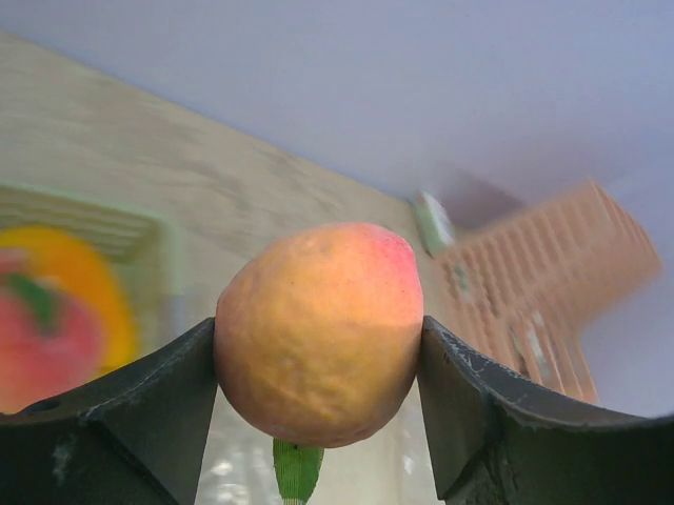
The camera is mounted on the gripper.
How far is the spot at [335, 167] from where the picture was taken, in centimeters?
63.0 cm
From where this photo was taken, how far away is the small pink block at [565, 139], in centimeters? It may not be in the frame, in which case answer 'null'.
null
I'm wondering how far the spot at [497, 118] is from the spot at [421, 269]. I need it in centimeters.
26.2 cm
